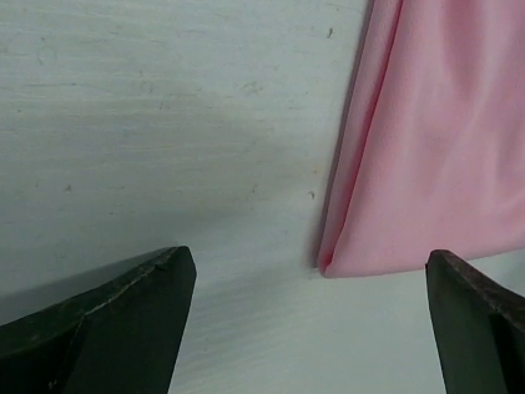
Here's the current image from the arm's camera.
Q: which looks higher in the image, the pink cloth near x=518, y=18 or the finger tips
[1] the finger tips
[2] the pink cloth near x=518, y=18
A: [2] the pink cloth near x=518, y=18
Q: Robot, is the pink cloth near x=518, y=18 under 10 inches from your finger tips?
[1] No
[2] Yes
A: [2] Yes
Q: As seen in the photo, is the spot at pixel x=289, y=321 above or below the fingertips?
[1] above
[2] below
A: [2] below
